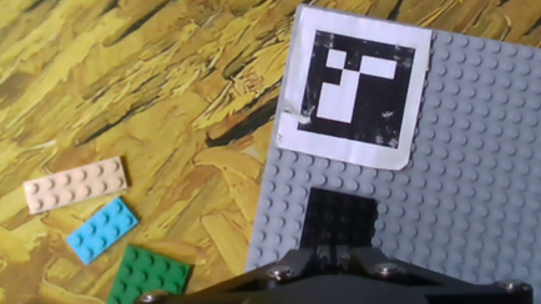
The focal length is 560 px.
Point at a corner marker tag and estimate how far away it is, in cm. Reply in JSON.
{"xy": [358, 56], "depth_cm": 27.5}
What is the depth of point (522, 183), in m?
0.273
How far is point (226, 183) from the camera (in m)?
0.275
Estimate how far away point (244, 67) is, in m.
0.278
